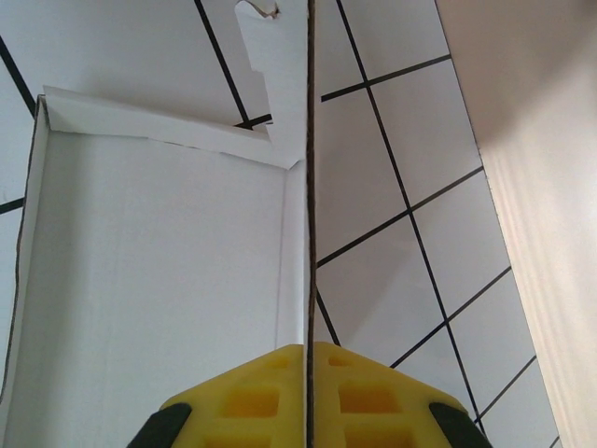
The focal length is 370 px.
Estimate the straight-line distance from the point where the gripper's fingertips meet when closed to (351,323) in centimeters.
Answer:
17.2

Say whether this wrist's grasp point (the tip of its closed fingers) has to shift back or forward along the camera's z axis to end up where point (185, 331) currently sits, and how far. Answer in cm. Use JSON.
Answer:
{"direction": "forward", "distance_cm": 11.1}

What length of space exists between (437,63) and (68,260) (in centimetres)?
29.9

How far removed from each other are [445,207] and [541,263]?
10.5 cm

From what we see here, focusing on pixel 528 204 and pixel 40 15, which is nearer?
pixel 40 15

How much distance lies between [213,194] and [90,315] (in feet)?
0.291

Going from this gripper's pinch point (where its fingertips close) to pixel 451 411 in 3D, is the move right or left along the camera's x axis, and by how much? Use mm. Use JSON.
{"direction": "right", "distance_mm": 23}

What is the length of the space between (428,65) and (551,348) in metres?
0.286

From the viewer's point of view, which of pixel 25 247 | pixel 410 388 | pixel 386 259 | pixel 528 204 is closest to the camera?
pixel 410 388

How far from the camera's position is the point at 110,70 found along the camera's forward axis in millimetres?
188

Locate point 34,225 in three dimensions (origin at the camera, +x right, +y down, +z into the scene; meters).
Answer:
(-0.124, -0.001, 0.172)

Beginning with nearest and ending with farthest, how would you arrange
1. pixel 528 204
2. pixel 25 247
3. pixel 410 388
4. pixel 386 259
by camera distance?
pixel 410 388
pixel 25 247
pixel 386 259
pixel 528 204

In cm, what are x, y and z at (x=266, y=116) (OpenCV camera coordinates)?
(-2.0, -6.9, 22.9)

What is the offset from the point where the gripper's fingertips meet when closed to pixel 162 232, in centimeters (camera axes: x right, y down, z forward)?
(-7.6, -3.2, 10.6)

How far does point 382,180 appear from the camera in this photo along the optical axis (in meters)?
0.273

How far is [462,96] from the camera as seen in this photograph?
315 millimetres

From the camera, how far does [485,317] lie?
0.328m

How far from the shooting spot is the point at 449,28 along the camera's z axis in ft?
0.986

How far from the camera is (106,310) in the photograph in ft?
0.610

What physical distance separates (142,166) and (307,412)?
169mm

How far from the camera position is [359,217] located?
0.262 m

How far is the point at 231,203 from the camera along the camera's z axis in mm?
218

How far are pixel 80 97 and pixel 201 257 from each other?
0.324 ft

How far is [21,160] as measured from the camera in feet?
0.557

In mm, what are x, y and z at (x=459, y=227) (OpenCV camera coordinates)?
(137, -1, 312)

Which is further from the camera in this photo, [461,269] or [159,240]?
[461,269]

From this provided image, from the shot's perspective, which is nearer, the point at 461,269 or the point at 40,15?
the point at 40,15
